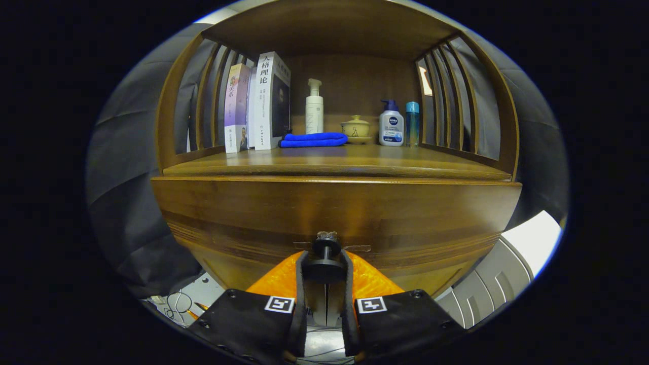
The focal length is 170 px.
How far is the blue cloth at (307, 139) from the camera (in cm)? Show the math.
Actual size ≈ 13.5 cm
Edges: (280, 140), (347, 138)
Size in the image = √((347 − 280)² + (140 − 138)²) = 67 px
Distance from the camera = focal length × actual size / size in the image = 170 × 13.5 / 67 = 34.3 cm
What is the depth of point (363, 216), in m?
0.15
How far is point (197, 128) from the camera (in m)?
0.23
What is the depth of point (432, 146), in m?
0.37
